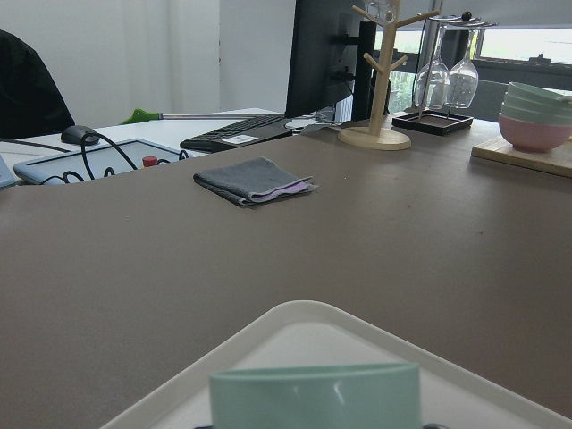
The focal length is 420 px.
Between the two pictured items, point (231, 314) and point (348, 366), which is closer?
point (348, 366)

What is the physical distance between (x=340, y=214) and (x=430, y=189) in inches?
7.02

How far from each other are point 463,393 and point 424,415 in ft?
0.111

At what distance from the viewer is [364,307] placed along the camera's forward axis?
1.081ft

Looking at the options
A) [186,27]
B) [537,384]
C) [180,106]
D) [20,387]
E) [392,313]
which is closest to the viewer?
[20,387]

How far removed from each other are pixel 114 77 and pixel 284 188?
236.6 cm

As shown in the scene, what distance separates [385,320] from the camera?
317 millimetres

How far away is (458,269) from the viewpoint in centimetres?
39.4

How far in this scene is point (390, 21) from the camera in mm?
733

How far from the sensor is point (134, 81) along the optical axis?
8.465ft

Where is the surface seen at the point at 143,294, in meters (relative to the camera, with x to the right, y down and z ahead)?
(-0.112, 0.061, 0.327)

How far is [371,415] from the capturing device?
0.670ft

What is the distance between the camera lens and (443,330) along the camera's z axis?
0.310 meters

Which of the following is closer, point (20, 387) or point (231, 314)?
point (20, 387)

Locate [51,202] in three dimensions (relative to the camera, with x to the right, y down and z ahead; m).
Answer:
(-0.270, -0.017, 0.477)

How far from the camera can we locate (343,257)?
1.317 feet

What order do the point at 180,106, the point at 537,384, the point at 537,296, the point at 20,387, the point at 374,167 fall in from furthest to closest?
the point at 180,106 → the point at 374,167 → the point at 537,296 → the point at 537,384 → the point at 20,387

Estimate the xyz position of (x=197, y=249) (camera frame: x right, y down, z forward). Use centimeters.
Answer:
(-8.5, 3.1, 39.6)

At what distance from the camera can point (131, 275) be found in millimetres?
350

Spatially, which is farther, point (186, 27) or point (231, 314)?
point (186, 27)

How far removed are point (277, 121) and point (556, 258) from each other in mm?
1010

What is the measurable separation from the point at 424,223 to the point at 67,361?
0.385 metres

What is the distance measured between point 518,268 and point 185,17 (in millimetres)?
2305
